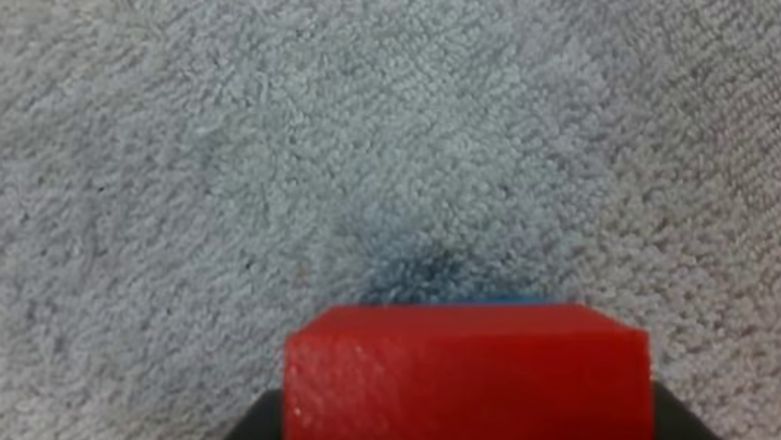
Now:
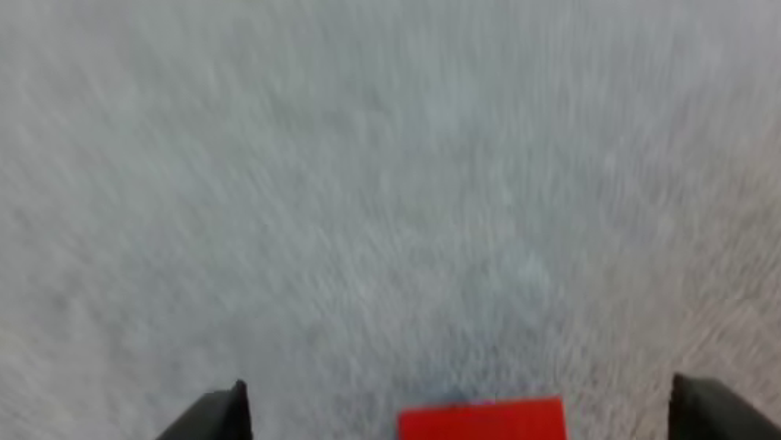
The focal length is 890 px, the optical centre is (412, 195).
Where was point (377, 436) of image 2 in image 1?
[310, 315]
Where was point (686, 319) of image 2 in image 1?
out of view
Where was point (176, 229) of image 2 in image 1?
out of view
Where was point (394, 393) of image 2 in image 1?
[340, 251]
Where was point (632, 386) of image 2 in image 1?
[715, 255]
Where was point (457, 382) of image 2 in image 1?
[441, 237]
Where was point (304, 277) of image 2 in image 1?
[199, 59]
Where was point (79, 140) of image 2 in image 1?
out of view
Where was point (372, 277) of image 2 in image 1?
[313, 65]
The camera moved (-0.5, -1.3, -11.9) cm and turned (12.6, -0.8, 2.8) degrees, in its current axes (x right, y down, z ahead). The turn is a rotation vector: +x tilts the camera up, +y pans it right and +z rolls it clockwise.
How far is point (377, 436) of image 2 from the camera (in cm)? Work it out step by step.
Same point in image 1: (310, 315)
Lens distortion: small
With the camera's turn undone = (310, 315) rotated by (-12.6, 0.8, -2.8) degrees = (328, 528)
Parallax in y = 528 − 436 = 92 px
Pixels from centre = 528 − 195 = 333 px
Depth = (focal length × move down − pixels from centre × move ahead) ÷ parallax = (890 × (-1.3) − 333 × (-11.9)) ÷ 92 = (-1157 − (-3962.7)) ÷ 92 = 2805.7 ÷ 92 = 30.5 cm
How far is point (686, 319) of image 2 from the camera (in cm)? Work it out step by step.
Same point in image 1: out of view, so can't triangulate
Depth ≈ 31.1 cm
